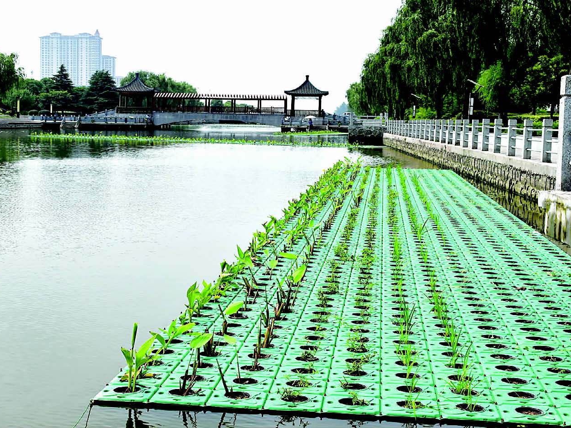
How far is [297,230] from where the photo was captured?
797 centimetres

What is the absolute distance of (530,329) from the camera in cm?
477

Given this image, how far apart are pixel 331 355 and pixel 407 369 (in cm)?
54

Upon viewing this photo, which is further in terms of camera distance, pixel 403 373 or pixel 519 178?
pixel 519 178

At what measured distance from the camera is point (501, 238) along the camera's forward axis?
8.61m

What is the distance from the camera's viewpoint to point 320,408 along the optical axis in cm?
343

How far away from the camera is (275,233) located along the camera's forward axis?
8283mm

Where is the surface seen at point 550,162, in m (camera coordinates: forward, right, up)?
(11.79, 4.15, 0.81)

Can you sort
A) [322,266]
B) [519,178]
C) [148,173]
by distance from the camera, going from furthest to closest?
[148,173]
[519,178]
[322,266]

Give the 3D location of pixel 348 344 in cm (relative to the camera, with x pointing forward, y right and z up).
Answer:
(436, 37, -77)

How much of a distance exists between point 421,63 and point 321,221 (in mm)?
23031

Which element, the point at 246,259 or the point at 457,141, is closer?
the point at 246,259

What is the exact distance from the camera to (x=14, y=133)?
47.6 meters

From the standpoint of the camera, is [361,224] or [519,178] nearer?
[361,224]

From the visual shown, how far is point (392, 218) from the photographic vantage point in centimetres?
1007

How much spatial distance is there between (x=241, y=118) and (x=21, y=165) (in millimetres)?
48690

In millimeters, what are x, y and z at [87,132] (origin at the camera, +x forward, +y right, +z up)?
(52567, -14163, 5820)

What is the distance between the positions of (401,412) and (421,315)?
67.7 inches

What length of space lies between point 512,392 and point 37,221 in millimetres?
7853

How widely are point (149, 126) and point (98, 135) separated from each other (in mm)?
22065

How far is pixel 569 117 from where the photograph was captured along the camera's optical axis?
5.55m

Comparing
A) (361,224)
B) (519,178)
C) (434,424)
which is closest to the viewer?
(434,424)

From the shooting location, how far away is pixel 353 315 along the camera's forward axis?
5.06m
